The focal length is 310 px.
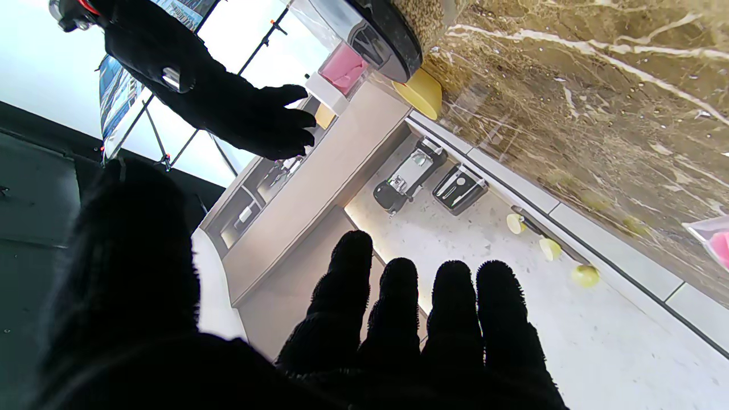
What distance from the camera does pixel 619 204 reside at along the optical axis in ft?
1.220

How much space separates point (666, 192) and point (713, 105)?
0.461 ft

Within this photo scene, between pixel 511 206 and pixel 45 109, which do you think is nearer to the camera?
pixel 511 206

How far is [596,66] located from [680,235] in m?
0.246

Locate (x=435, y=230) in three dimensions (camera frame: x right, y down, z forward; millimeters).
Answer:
(166, 51, 773)

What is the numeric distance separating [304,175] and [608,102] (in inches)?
37.49

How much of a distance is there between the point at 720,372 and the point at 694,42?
0.589 meters

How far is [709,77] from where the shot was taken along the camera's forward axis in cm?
15.4

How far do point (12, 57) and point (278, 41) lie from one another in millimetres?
2530

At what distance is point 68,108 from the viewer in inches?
128.04

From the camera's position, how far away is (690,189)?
24.4cm

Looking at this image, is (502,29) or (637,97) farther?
(502,29)

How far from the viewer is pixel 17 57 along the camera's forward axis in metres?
2.734

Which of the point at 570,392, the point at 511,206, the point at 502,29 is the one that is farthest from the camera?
the point at 511,206

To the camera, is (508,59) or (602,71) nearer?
(602,71)

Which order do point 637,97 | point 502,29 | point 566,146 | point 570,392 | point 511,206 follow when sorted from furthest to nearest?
point 511,206
point 570,392
point 566,146
point 502,29
point 637,97

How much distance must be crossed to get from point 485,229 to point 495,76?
45.5cm

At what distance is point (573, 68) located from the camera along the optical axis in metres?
0.223

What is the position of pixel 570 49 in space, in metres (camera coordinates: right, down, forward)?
(0.137, -0.108, 0.209)

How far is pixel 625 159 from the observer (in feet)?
0.906

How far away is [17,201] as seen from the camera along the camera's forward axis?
2697 mm

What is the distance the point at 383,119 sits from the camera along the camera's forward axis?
963mm

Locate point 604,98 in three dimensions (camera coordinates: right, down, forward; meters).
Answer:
(0.173, -0.082, 0.227)
